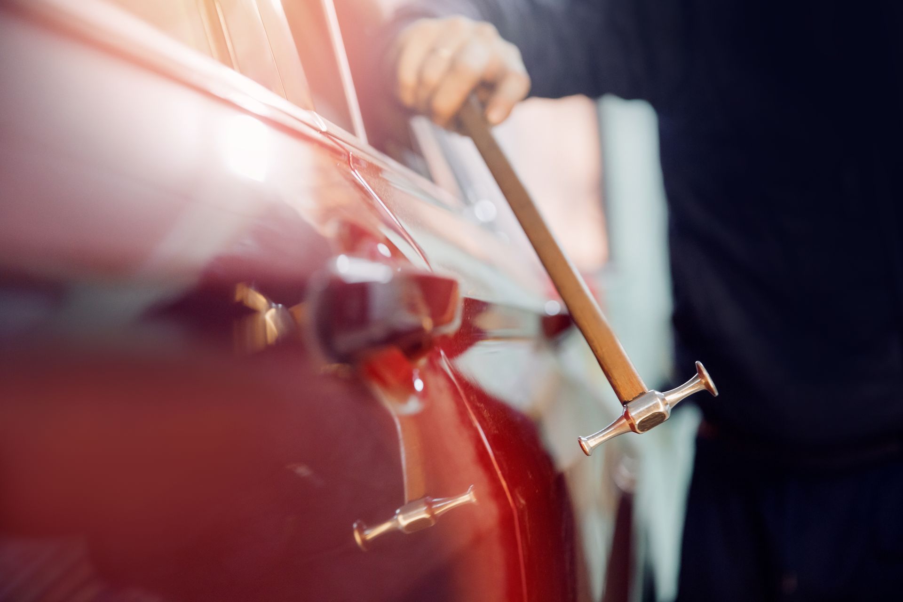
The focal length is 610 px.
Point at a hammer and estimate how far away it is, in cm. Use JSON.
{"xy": [580, 301], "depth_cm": 40.4}
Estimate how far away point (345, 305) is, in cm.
23.5
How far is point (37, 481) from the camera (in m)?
0.210
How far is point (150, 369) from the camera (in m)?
0.227
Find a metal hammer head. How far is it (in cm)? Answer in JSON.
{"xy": [650, 409], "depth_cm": 34.2}
